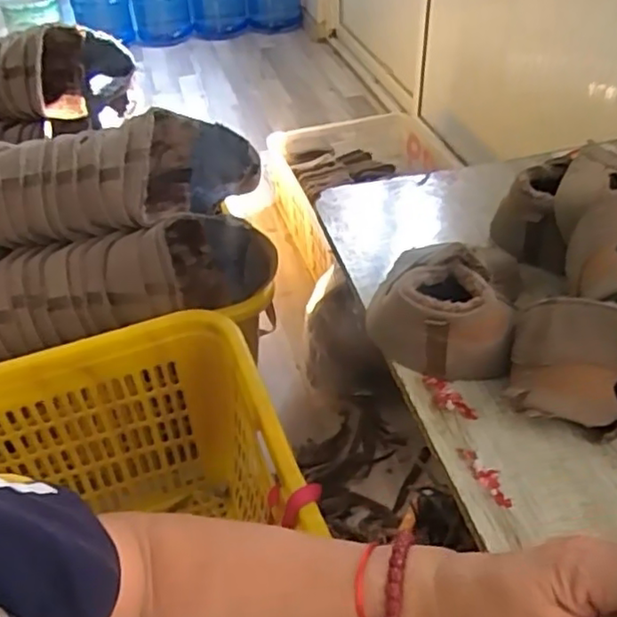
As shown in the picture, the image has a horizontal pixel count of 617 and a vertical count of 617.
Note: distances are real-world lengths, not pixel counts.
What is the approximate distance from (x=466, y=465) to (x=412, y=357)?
119 mm

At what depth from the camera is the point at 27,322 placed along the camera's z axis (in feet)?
3.261

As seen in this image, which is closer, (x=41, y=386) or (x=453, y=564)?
(x=453, y=564)

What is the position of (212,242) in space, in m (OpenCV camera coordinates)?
(-0.147, -0.102, 0.991)

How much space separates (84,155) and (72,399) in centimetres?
37.8

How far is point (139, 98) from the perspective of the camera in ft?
5.289

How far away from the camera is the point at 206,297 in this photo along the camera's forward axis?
1000 mm

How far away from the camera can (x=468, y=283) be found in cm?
61.9

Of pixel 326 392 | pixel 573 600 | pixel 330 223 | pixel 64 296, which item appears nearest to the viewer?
pixel 573 600

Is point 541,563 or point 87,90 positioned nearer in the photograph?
point 541,563

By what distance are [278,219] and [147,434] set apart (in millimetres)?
1077

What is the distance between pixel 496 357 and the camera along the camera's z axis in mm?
649

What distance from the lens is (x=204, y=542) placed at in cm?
37.9

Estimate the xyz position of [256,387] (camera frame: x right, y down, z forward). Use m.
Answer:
(-0.066, 0.099, 0.812)

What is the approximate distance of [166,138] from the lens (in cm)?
103.8

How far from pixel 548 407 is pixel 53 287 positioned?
75.3 centimetres

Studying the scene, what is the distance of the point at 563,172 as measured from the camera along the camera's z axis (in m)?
0.759

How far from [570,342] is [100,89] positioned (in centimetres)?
118.6

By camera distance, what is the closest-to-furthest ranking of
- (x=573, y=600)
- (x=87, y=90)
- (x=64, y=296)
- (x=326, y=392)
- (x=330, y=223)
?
(x=573, y=600) → (x=330, y=223) → (x=64, y=296) → (x=326, y=392) → (x=87, y=90)

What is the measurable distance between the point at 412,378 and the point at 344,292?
57.0cm

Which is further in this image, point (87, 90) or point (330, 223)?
point (87, 90)

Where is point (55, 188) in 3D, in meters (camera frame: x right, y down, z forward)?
(-0.387, -0.183, 0.985)

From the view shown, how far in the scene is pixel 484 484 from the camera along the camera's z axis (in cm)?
57.5
